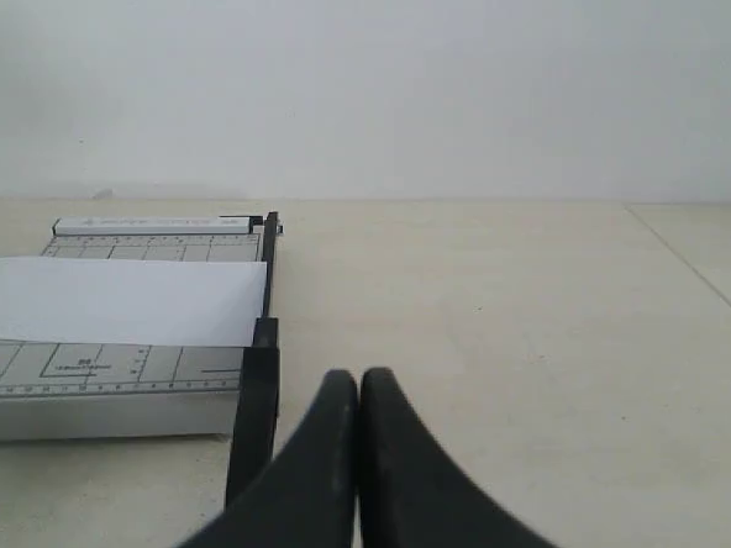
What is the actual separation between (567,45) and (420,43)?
0.488ft

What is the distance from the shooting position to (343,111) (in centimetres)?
63.6

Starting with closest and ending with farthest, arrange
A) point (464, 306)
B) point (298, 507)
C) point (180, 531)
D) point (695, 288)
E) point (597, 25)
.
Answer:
point (298, 507) → point (180, 531) → point (464, 306) → point (695, 288) → point (597, 25)

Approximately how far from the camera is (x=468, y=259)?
58.8 cm

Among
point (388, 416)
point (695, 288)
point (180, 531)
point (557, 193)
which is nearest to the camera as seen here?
point (388, 416)

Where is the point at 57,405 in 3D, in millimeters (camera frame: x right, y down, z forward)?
(-176, 75, 353)

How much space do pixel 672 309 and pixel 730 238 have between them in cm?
18.3

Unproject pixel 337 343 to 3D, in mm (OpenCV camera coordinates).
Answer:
(-21, 53, 465)

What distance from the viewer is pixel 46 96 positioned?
60.9cm

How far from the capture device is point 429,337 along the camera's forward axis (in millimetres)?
477

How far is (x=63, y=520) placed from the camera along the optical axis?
1.078 feet

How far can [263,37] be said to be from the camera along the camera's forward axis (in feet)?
1.929

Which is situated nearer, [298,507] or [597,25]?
[298,507]

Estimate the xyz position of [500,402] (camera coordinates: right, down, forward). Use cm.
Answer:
(9.2, 8.7, 41.8)

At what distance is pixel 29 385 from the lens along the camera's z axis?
0.359m

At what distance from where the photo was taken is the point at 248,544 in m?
0.064

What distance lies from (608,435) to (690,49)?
43.8 centimetres

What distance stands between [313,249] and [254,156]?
0.461 feet

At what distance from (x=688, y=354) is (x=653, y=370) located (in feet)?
0.129

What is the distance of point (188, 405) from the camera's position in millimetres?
362

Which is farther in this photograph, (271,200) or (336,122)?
(271,200)

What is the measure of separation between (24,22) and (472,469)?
56.0 cm

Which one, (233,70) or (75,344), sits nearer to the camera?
(75,344)
